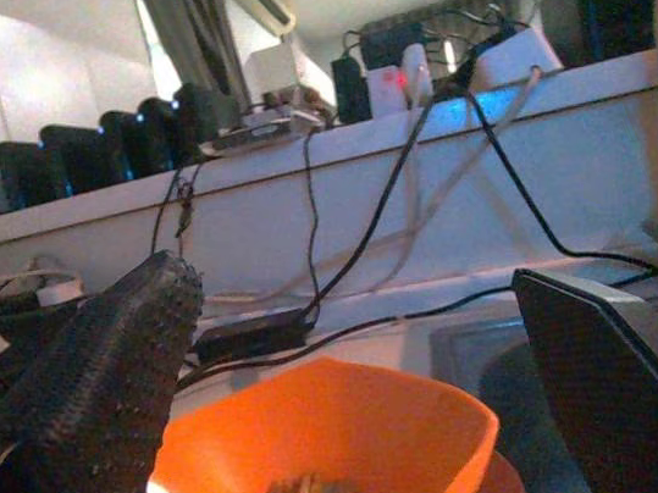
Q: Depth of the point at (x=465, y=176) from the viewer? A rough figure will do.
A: 549 millimetres, roughly.
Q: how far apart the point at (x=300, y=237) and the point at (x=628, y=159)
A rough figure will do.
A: Best guess: 359 millimetres.
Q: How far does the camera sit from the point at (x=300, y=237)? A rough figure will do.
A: 593 millimetres or so.
